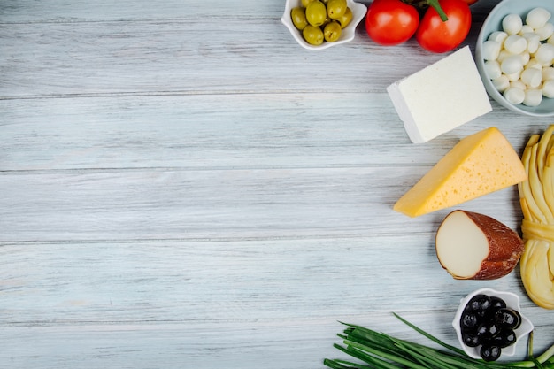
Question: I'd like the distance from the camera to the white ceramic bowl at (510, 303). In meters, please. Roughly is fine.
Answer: It's about 0.86 m away.

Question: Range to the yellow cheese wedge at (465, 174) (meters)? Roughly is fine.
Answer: Depth: 0.83 m.

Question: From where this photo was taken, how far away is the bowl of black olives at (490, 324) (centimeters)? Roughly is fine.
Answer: 83 cm, roughly.

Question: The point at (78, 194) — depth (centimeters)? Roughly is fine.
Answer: 86 cm, roughly.

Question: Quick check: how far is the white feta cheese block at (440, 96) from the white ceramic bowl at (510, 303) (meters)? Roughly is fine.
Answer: Looks like 0.27 m.

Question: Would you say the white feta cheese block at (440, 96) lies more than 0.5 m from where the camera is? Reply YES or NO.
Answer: YES

